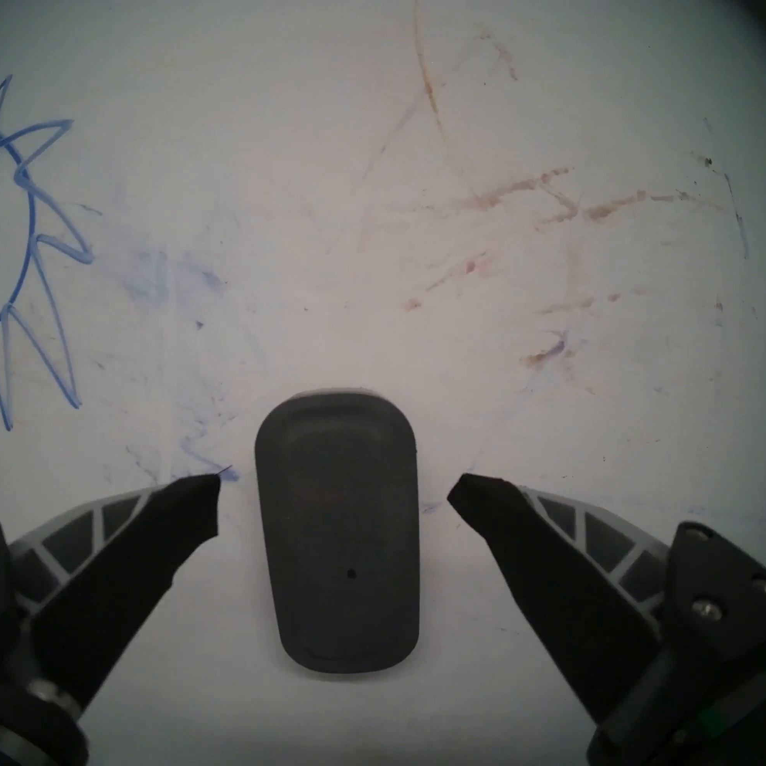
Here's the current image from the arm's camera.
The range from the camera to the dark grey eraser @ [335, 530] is 5.4 inches.
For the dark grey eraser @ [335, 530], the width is 2.3 inches.
